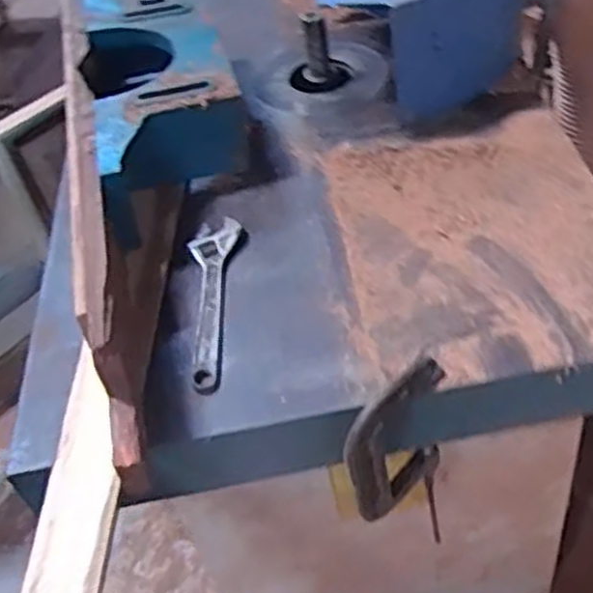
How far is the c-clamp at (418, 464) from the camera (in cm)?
82.8
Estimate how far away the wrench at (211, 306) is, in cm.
84.0
